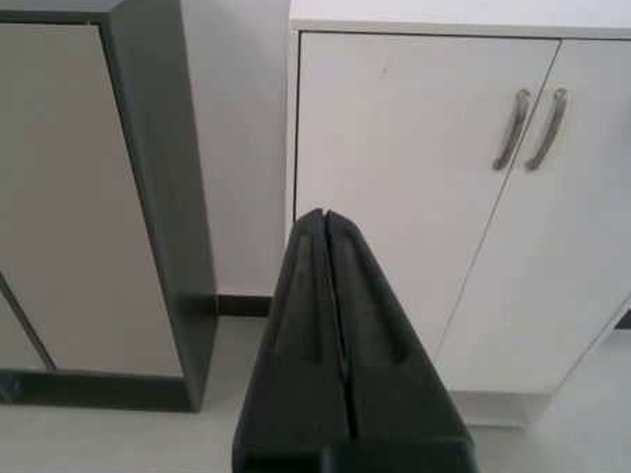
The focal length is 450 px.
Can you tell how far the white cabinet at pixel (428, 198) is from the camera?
55.3 cm
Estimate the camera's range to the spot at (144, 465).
83.0 cm
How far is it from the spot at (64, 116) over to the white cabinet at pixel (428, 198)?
41.4 cm
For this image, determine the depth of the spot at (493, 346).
75.9 cm
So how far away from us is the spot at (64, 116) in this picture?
46.6 cm
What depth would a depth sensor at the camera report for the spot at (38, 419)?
87.2 cm
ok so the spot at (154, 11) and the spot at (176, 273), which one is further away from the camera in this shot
The spot at (176, 273)
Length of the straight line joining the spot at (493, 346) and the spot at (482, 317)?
8.6 cm
